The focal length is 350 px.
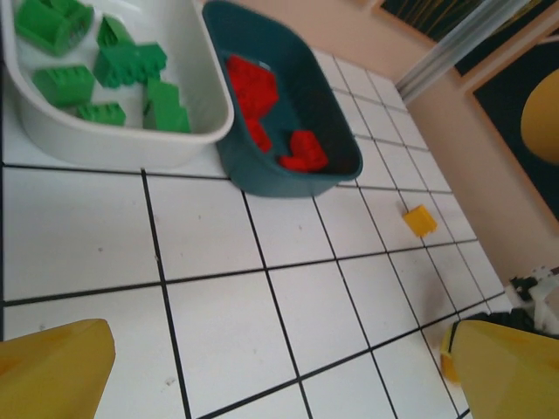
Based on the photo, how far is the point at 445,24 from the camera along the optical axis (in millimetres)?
678

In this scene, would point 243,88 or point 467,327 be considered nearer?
point 467,327

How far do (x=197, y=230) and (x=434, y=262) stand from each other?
1.218ft

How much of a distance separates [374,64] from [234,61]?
0.414 meters

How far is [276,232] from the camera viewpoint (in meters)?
0.361

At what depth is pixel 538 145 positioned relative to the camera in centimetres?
62.1

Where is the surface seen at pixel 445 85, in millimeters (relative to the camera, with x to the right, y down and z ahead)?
(368, -275, 750)

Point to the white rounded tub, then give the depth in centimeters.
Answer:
(106,147), 25.2 centimeters

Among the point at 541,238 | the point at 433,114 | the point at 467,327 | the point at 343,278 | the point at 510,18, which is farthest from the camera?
the point at 433,114

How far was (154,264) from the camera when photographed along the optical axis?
0.271 meters

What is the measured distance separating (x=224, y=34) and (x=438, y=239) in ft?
1.432

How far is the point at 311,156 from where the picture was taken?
419mm

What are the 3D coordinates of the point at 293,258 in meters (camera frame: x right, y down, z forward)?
(0.016, 0.049, 0.356)

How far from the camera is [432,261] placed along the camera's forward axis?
20.10 inches

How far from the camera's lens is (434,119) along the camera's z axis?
0.769 meters

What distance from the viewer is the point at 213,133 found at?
28.4 centimetres

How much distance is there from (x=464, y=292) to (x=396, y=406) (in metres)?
0.254

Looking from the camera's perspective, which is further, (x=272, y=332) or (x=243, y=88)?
(x=243, y=88)
